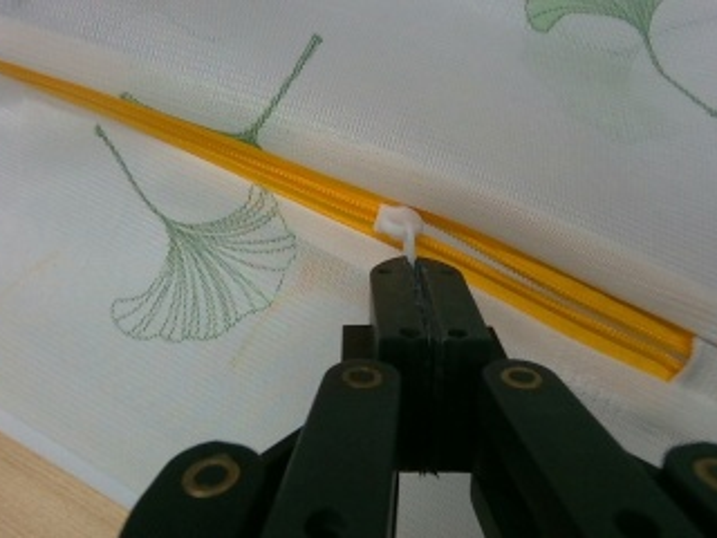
Q1. Which object lies further away from the lens, the surface at [133, 54] or the surface at [272, 411]?
A1. the surface at [133, 54]

Q2. What depth does the camera see the surface at [314, 28] at, in inches?
A2. roughly 5.8 inches

Q3. Depth of the surface at [142, 319] from the viewer, in inches?
A3. roughly 5.6 inches

Q4. What is the distance between the camera and the surface at [12, 34], in inches?
A4. roughly 6.1 inches

